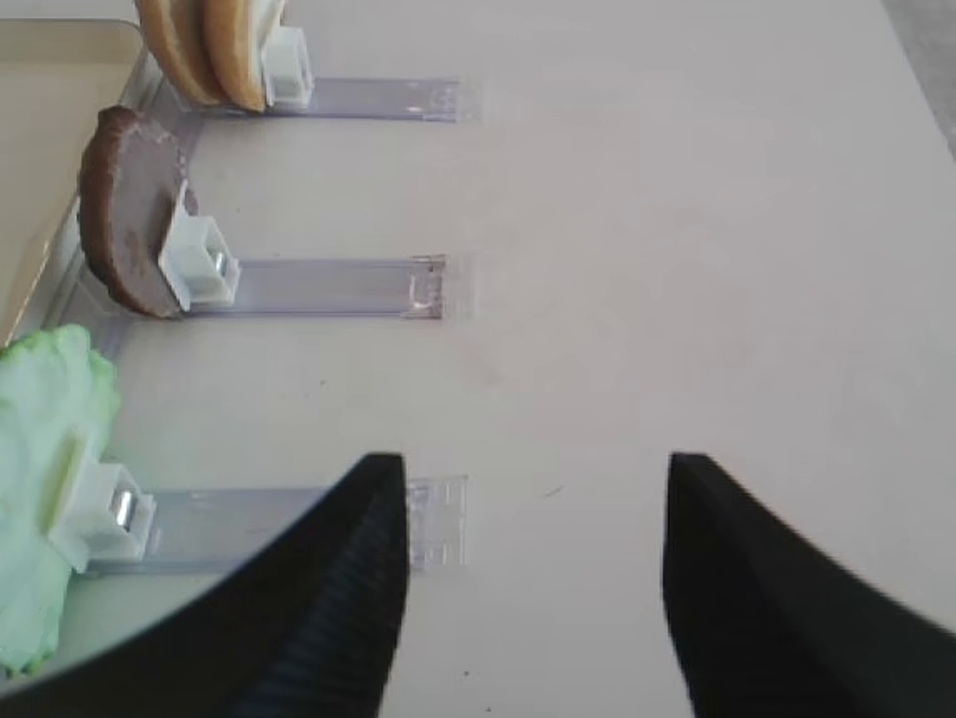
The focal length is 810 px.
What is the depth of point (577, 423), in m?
0.36
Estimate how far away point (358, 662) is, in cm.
9.4
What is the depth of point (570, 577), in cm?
32.2
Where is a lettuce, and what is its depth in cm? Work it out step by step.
Position in the image: (40, 480)
Opposite edges: (59, 327), (59, 638)
Size in pixels = 638 - 327 = 311 px
Actual size ≈ 10.9 cm
Depth = focal length × actual size / size in pixels = 810 × 10.9 / 311 = 28.4 cm
